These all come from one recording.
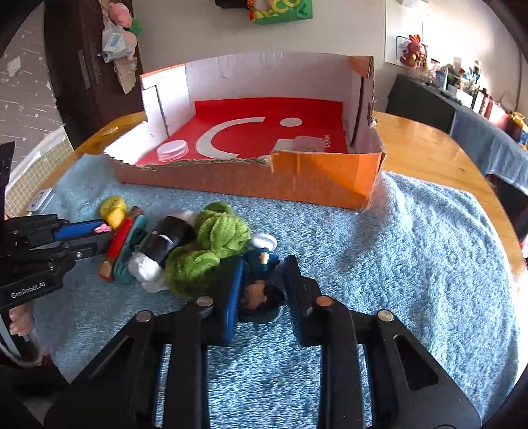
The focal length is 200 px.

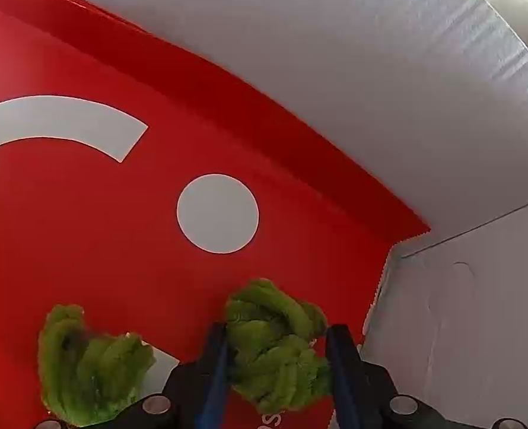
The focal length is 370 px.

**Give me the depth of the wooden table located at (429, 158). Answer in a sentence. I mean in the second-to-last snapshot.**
The distance from the camera to the wooden table located at (429, 158) is 0.217 m.

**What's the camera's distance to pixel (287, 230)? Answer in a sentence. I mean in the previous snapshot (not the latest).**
Relative to the camera, pixel (287, 230) sits at a depth of 0.146 m.

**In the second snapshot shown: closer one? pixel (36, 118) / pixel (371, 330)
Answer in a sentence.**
In the comparison between pixel (36, 118) and pixel (371, 330), the closer to the camera is pixel (36, 118).

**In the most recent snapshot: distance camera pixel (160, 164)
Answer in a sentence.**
Pixel (160, 164) appears at a camera distance of 0.132 m.

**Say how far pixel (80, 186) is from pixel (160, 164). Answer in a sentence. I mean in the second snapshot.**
As the crow flies, pixel (80, 186) to pixel (160, 164) is 0.031 m.

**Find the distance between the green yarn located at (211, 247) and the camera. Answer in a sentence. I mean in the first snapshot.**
The green yarn located at (211, 247) sits 0.112 m from the camera.

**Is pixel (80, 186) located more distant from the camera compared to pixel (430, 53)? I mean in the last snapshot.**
Yes

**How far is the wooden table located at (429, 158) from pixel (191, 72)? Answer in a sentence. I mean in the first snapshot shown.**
As the crow flies, the wooden table located at (429, 158) to pixel (191, 72) is 0.407 m.

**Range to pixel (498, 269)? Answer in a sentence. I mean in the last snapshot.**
Pixel (498, 269) is at a depth of 0.113 m.

